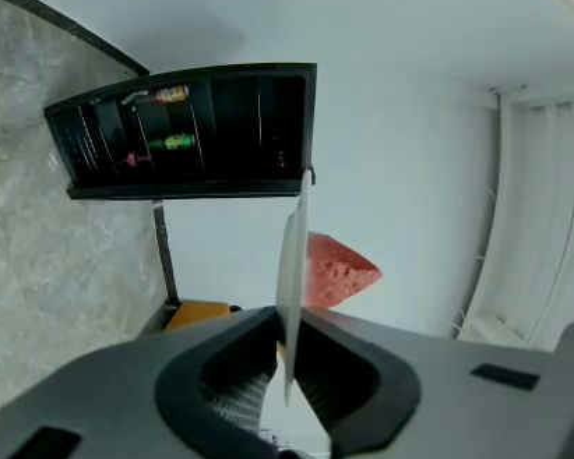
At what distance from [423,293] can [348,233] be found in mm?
867

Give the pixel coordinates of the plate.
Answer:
[291,253]

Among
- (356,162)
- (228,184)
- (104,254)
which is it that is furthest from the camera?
(356,162)

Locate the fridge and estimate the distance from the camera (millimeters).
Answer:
[186, 129], 750 millimeters

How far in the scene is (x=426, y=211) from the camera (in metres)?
1.322

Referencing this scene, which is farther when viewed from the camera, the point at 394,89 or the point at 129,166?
the point at 394,89

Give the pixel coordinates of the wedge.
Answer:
(338, 271)

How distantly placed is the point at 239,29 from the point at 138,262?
1.461 m

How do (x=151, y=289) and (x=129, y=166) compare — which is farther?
(x=151, y=289)

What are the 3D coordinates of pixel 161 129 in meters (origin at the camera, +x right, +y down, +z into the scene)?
(-0.516, -0.401, 0.722)

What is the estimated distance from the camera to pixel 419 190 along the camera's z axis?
4.198 ft

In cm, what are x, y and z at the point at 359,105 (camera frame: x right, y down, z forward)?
(45.1, -75.5, 112.1)

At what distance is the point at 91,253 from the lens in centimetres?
82.7

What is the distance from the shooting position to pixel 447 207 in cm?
131.2

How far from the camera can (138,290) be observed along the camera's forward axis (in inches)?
48.18

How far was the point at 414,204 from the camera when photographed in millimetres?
1308

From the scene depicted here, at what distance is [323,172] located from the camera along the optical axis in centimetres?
125.5

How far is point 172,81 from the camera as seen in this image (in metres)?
0.473

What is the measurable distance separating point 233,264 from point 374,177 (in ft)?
3.655

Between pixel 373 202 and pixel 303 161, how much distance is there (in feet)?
2.676
